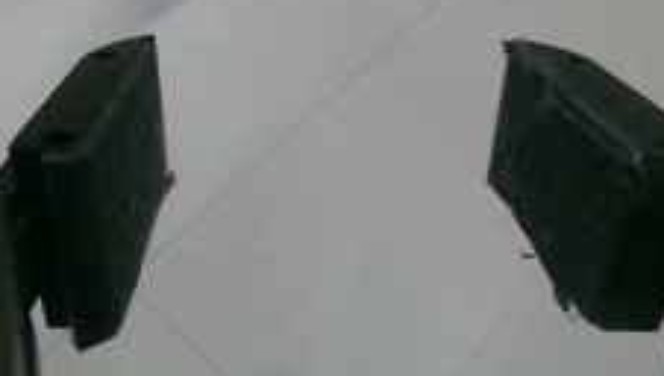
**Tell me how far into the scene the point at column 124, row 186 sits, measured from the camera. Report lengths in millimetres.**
90

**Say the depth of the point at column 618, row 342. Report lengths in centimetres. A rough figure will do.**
20

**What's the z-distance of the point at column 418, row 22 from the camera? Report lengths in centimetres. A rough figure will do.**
26

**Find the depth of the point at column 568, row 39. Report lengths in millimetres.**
270

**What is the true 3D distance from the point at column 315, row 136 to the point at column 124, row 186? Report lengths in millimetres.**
140

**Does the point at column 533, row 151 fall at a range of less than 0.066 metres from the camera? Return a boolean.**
false

